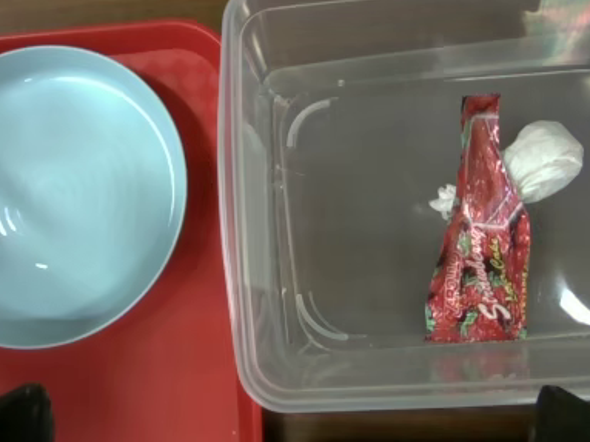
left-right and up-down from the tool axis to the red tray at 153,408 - left 8.2 cm, down 15.0 cm
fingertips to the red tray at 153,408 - 22.7 cm
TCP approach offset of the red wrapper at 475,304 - 15.8 cm
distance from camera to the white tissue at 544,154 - 26.8 cm
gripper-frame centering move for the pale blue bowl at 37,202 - left 16.2 cm, down 4.7 cm
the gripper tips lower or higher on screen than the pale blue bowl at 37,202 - lower
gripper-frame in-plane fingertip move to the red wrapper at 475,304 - right 9.9 cm, down 8.1 cm
